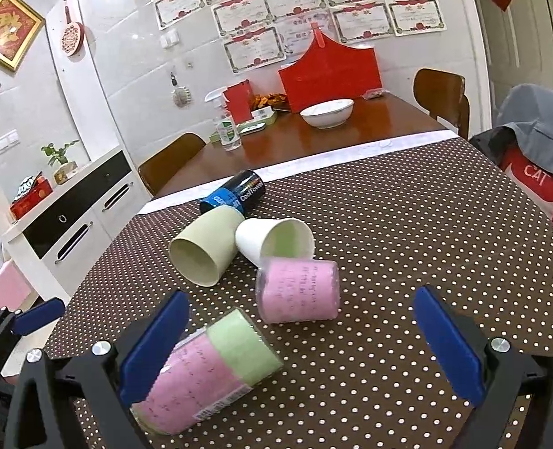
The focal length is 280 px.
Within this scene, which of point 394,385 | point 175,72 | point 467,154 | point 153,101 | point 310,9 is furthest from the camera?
point 153,101

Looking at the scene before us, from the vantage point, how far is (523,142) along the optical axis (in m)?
0.430

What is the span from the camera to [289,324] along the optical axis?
272 mm

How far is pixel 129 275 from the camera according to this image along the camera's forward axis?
0.457m

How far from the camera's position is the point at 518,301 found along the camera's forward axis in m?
0.178

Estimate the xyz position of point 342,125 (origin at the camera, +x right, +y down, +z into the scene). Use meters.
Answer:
(0.193, -0.295, 0.773)

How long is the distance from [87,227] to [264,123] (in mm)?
1040

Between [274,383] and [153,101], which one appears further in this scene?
[153,101]

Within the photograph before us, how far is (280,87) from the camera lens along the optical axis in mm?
1254

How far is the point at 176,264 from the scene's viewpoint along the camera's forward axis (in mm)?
367

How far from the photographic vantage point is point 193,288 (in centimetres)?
37.4

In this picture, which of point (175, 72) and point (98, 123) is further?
point (98, 123)

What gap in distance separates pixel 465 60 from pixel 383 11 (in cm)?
50.6

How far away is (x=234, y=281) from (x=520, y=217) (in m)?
0.383

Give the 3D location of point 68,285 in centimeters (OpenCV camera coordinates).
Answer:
(-98.9, 29.5, 101.7)

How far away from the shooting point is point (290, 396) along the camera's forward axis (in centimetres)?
20.5

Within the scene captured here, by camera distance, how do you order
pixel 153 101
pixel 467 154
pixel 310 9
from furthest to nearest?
1. pixel 153 101
2. pixel 310 9
3. pixel 467 154

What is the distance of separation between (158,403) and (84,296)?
1.317 feet

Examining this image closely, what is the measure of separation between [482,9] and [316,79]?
6.111 feet

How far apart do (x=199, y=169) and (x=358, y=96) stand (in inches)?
28.37

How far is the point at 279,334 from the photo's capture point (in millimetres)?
266

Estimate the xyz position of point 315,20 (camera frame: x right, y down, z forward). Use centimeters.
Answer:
(16.1, -95.4, 104.0)

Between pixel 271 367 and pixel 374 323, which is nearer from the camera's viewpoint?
pixel 271 367
